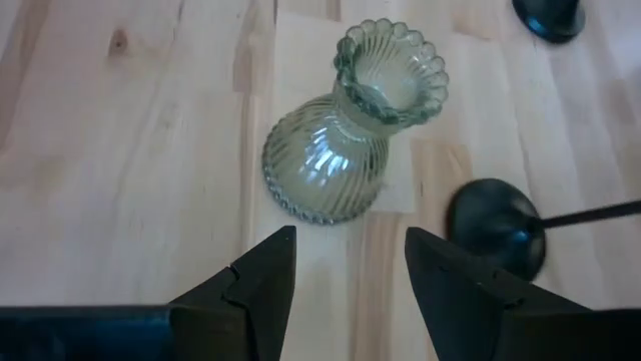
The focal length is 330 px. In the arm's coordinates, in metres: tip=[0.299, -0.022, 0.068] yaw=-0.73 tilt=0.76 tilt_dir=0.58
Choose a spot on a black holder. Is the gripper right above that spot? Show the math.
Black holder: pixel (553, 18)
Going straight down, the gripper lands at: (315, 264)
Gap right in the image ≈ 0.186 m
Gap up in the image ≈ 0.194 m
Image right, in the arm's axes = (cos(yaw), sin(yaw)) = (cos(-0.73), sin(-0.73)) = (0.745, -0.667)
Image up, in the arm's axes = (-sin(yaw), cos(yaw)) = (0.667, 0.745)
Move = gap right × image right + gap up × image up = 0.186 × (0.745, -0.667) + 0.194 × (0.667, 0.745) = (0.268, 0.020) m
New position = tip + move = (0.299, -0.022) + (0.268, 0.020) = (0.567, -0.002) m
Distance to move = √(0.268² + 0.020²) = 0.269 m
Lined up (within 0.02 m)? 0.269 ≥ 0.02, so no
